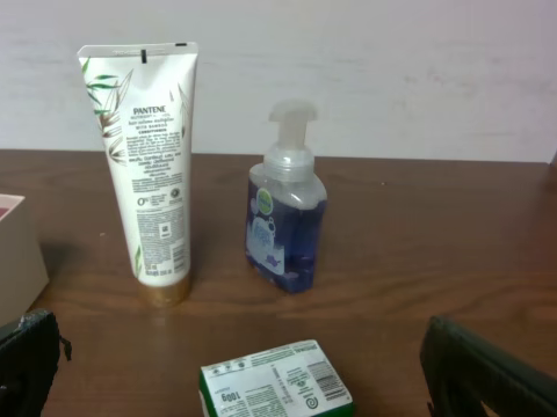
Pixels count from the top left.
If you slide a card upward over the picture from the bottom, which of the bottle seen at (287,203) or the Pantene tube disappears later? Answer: The Pantene tube
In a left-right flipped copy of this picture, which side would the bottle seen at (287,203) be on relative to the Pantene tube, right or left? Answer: Left
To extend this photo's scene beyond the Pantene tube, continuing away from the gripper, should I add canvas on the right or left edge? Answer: Left
